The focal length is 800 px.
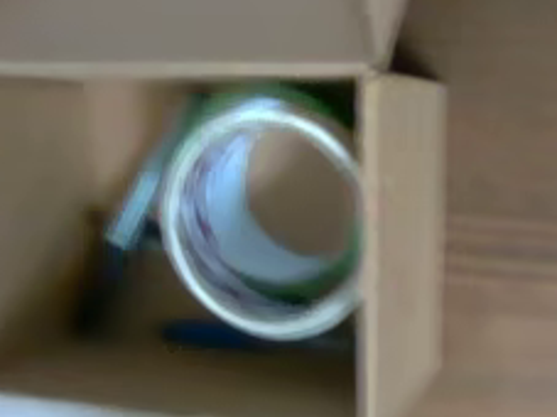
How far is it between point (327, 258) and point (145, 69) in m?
0.121

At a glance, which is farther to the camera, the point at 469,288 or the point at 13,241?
the point at 13,241

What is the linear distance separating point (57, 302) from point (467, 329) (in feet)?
0.675

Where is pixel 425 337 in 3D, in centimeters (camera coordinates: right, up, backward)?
(6.7, -5.8, -35.5)

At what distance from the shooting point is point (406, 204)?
318 mm

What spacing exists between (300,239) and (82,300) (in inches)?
5.02

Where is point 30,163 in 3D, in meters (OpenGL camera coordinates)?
(-0.112, 0.020, -0.414)

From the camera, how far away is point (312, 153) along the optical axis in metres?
0.391

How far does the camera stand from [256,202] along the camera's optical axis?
402 millimetres

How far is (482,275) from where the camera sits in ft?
1.199

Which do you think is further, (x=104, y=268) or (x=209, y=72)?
(x=104, y=268)

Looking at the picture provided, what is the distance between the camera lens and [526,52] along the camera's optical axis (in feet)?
1.134

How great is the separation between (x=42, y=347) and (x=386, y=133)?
21.5 centimetres

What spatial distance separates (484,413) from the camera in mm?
373

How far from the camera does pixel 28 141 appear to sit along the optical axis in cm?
41.1

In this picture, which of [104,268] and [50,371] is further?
[104,268]

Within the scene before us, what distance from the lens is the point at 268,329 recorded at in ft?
1.082

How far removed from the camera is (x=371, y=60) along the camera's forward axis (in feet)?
0.943

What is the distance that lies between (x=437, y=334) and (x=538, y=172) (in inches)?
3.64

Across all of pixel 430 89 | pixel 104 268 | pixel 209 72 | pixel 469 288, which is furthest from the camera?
pixel 104 268

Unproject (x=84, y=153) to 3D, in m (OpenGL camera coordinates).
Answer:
(-0.094, 0.027, -0.443)

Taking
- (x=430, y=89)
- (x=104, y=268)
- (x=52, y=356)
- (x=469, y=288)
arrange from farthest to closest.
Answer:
1. (x=104, y=268)
2. (x=52, y=356)
3. (x=469, y=288)
4. (x=430, y=89)

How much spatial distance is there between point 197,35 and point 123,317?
17.9 centimetres
